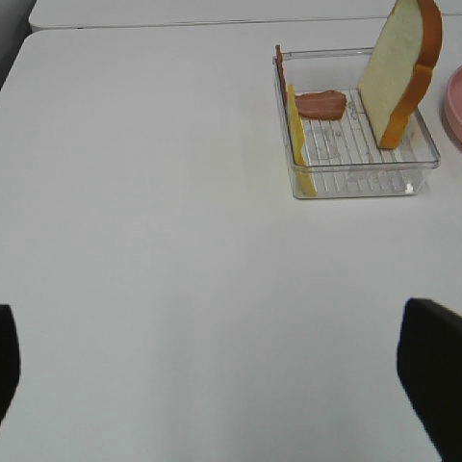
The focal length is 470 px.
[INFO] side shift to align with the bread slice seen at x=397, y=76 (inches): 7.6 to the right
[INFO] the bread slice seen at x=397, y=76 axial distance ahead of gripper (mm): 383
